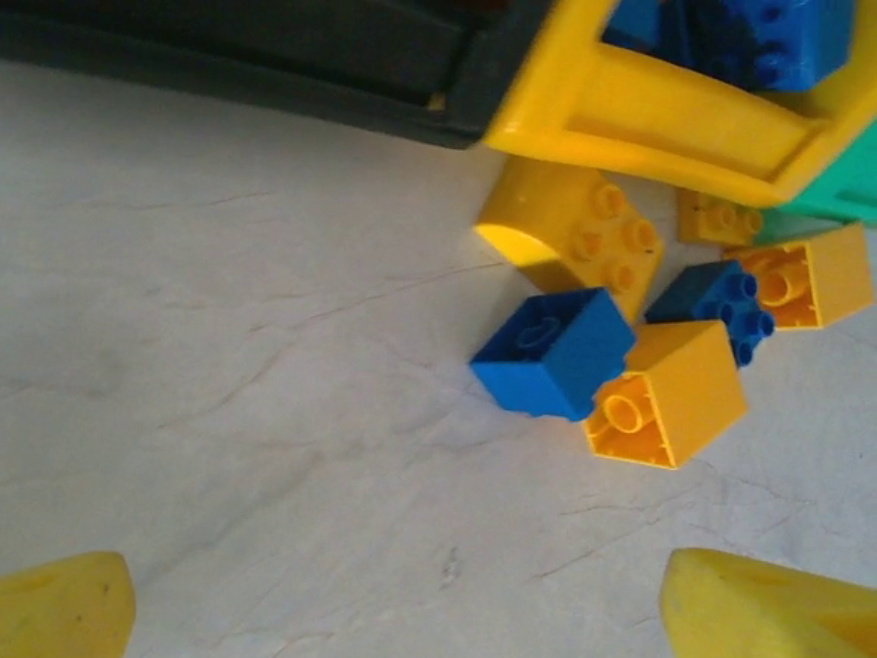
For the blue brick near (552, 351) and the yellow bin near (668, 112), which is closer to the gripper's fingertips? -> the blue brick
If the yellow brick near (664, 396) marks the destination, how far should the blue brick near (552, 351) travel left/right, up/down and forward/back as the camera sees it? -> right: 4 cm; down: 1 cm; forward: 2 cm
